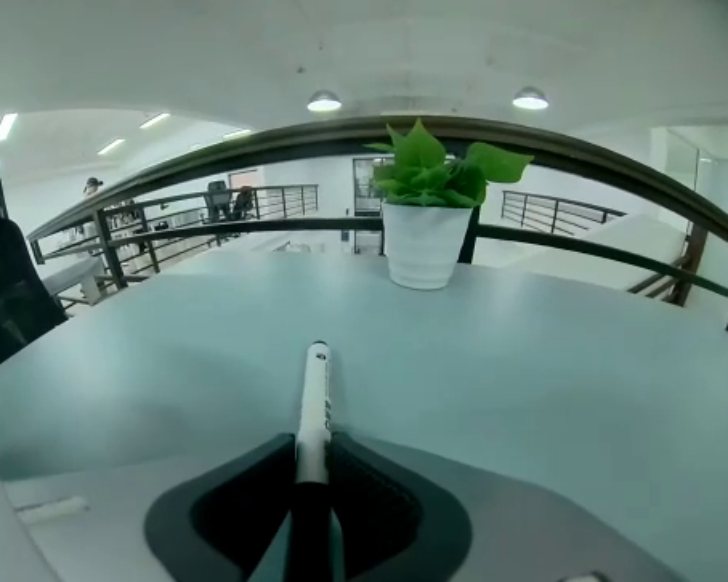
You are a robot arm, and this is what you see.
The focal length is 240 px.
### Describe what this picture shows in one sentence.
A gripper with dark fingers holds a white and black marker above a pale table with a potted green plant on it, with dark railings and a bright indoor space behind.

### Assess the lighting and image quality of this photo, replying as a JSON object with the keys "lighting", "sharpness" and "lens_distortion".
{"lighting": "bright indoor lighting", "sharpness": "somewhat soft", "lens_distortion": "strong wide-angle curvature"}

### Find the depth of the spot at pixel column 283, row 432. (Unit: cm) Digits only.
11.6

